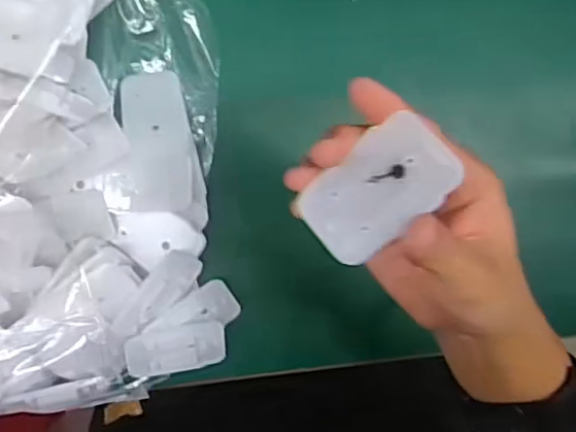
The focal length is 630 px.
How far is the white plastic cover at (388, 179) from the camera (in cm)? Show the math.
Edge pixels: (319, 242), (441, 135)
Physical size ≈ 7.3 cm
Size in pixels = √((441 − 319)² + (242 − 135)²) = 162 px
Depth = focal length × physical size ÷ size in pixels = 630 × 7.3 ÷ 162 = 28.4 cm
